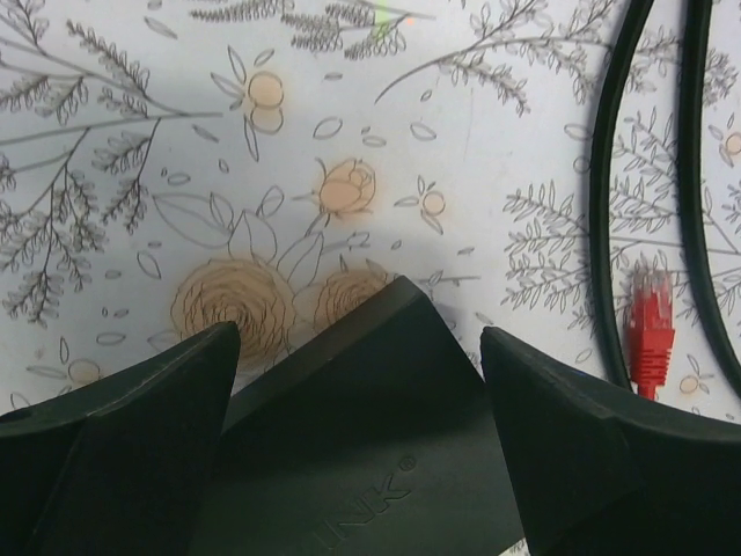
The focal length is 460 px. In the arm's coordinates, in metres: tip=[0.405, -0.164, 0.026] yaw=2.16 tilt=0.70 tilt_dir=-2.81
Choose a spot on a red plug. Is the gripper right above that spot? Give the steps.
Red plug: pixel (652, 333)
Where the gripper would land: (357, 337)
Error right in the picture ≈ 0.110 m
Error up in the picture ≈ -0.004 m
Picture right, in the arm's axes = (cos(yaw), sin(yaw)) = (cos(2.16), sin(2.16)) = (-0.556, 0.831)
Picture up, in the arm's axes = (-sin(yaw), cos(yaw)) = (-0.831, -0.556)
Move = error right * picture right + error up * picture up = 0.110 * (-0.556, 0.831) + (-0.004) * (-0.831, -0.556) = (-0.058, 0.094) m
Goal = tip + move = (0.405, -0.164) + (-0.058, 0.094) = (0.347, -0.070) m
Distance to move = sqrt((-0.058)^2 + 0.094^2) = 0.110 m
Lined up (within 0.02 m)? 0.110 >= 0.02, so no
